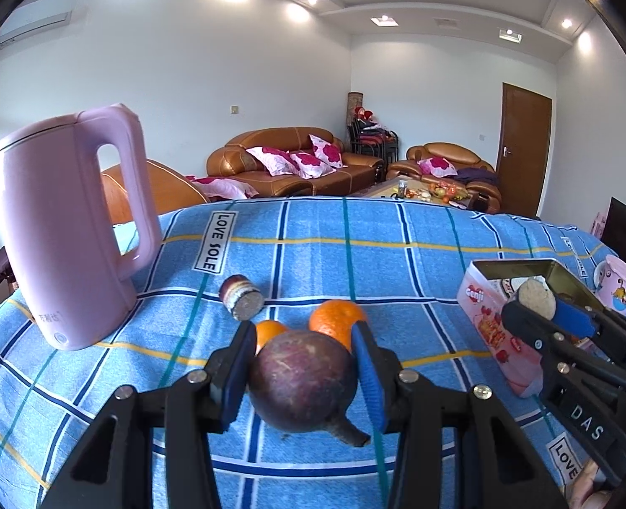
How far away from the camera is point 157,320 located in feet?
0.690

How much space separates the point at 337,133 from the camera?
3.781 meters

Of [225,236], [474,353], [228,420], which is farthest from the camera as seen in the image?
[225,236]

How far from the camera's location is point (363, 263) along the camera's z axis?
281 mm

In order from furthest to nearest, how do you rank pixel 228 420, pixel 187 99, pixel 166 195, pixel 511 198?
pixel 511 198
pixel 187 99
pixel 166 195
pixel 228 420

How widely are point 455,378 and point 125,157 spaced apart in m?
0.321

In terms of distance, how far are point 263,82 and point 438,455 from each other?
123.38 inches

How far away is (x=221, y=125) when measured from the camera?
2.187m

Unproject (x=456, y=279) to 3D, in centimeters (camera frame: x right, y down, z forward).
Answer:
(17.6, 2.9, 27.6)

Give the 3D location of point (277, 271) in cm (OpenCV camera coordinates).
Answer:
(-3.7, 1.8, 26.9)

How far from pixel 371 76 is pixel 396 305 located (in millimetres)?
4604

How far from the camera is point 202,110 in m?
1.955

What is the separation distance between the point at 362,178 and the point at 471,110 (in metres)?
2.322

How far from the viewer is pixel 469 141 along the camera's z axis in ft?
10.349

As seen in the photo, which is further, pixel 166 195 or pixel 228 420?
pixel 166 195

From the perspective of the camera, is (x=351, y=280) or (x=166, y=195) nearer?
(x=351, y=280)

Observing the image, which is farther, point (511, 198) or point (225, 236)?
point (511, 198)

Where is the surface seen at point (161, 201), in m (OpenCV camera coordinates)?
(-0.563, -0.202, 0.821)

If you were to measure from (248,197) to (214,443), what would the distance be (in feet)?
4.499

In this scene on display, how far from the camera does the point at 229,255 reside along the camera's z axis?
0.913 feet

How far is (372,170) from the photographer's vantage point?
119.47 inches

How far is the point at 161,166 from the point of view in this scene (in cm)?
93.3

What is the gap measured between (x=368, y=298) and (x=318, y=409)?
179 mm
